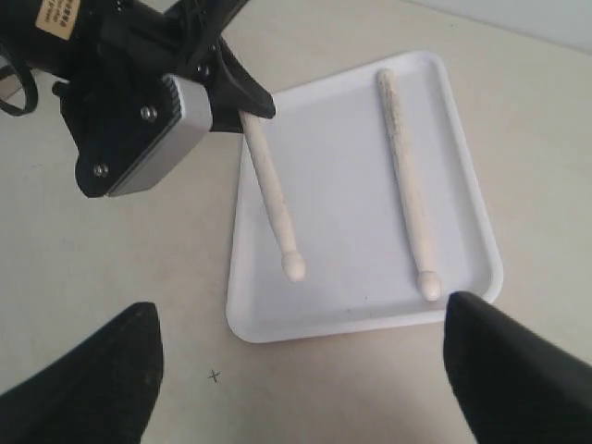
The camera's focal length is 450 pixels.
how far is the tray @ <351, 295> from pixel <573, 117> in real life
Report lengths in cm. 21.7
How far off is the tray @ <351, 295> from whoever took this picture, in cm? 33.1
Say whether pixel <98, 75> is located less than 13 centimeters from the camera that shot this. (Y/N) N.
